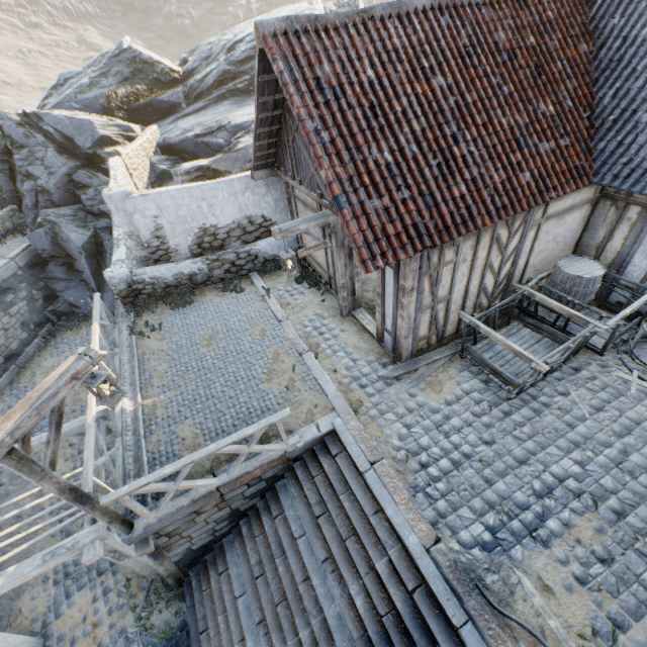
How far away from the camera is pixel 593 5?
7.07 metres

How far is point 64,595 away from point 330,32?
13.1 meters

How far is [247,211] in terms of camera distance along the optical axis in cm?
1019

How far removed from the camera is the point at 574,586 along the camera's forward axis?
432cm

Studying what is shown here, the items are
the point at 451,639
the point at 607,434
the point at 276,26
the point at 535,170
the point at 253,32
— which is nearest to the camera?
the point at 451,639

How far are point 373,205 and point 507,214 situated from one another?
2.61 metres

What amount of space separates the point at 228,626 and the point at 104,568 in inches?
153

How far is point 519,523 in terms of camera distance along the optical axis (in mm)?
4914

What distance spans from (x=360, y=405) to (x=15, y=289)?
16.2 m

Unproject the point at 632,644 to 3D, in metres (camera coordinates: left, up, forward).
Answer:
(-3.71, -3.86, 3.89)

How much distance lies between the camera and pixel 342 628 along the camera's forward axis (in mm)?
5070

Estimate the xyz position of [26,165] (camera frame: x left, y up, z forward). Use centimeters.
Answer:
(1341, 715, 1462)

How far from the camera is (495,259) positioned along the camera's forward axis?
6.75 meters

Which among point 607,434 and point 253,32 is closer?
point 607,434

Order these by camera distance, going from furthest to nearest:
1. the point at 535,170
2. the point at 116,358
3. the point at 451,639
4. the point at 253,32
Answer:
the point at 253,32
the point at 116,358
the point at 535,170
the point at 451,639

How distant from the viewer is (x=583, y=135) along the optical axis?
21.6 feet

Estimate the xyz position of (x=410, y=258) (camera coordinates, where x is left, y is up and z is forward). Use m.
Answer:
(-1.49, 1.11, 5.53)

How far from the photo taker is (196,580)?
727cm

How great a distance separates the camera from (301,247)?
34.7 ft

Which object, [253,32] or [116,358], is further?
[253,32]

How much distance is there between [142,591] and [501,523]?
26.5 feet

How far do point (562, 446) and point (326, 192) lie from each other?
6.51 meters

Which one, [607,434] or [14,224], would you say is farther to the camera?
[14,224]
